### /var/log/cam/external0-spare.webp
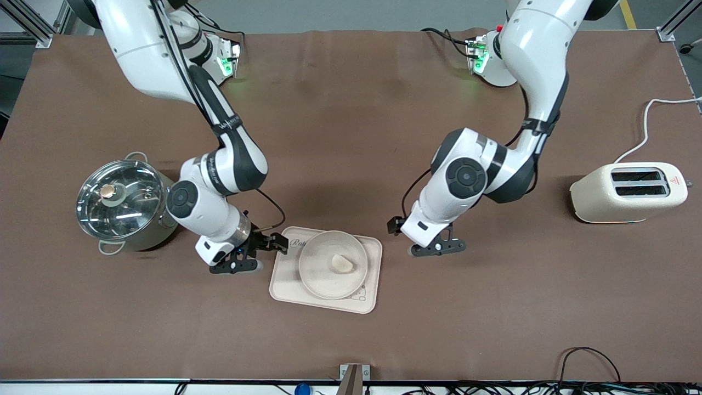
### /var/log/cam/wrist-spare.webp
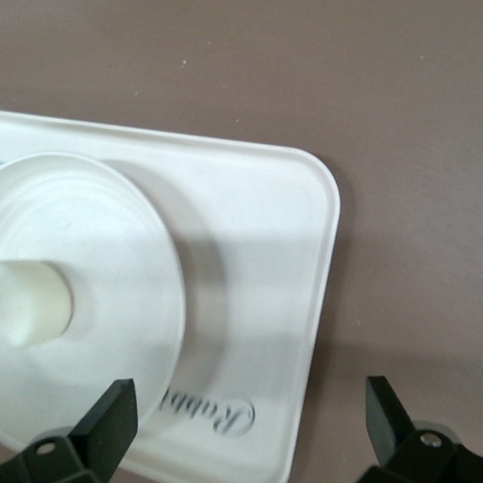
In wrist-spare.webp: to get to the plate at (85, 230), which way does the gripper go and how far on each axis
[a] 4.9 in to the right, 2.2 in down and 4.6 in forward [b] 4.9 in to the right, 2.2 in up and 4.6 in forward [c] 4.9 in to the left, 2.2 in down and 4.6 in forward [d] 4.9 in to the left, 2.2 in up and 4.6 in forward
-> d
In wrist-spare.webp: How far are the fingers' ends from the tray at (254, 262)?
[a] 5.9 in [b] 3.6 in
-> b
